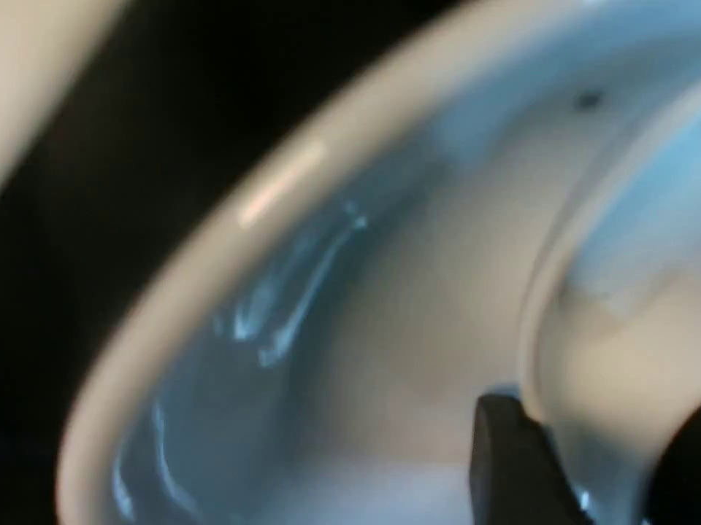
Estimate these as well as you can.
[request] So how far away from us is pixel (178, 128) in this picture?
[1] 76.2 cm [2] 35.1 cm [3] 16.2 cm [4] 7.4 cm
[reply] 4
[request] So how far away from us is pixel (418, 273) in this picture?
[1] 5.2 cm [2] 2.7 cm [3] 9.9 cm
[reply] 3
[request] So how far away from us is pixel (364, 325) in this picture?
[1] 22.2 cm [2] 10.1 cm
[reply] 2
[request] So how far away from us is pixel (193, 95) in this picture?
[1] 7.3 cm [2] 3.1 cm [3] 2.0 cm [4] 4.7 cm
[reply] 1
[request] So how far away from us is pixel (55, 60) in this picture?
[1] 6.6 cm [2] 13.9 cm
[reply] 1
